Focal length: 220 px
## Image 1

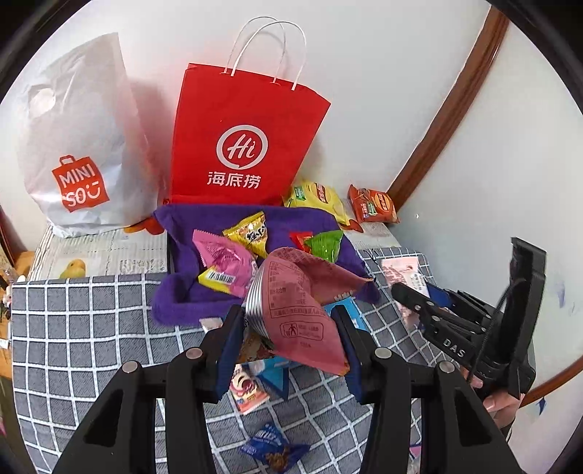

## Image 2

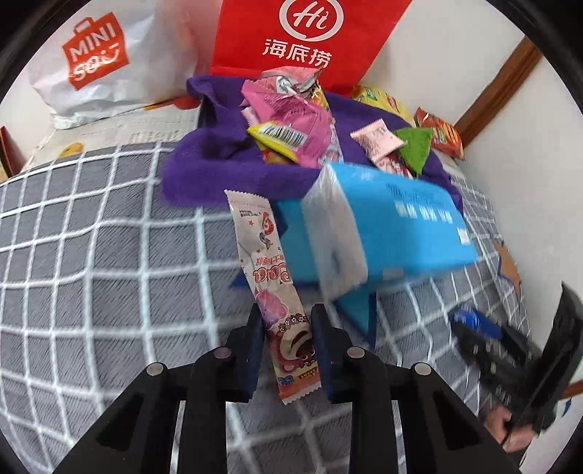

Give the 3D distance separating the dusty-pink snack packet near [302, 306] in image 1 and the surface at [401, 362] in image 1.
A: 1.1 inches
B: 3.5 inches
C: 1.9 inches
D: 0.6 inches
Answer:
C
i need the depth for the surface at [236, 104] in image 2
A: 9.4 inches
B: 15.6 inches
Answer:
A
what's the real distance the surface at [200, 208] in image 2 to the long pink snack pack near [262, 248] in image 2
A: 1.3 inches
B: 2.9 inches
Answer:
B
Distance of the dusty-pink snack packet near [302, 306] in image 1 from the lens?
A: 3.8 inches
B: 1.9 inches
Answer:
A
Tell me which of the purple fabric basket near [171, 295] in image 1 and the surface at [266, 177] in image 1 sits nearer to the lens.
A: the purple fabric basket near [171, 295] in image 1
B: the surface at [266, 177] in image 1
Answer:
A
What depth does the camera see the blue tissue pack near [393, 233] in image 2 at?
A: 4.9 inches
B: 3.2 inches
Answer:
A
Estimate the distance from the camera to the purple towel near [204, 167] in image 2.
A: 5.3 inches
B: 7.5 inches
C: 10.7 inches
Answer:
A
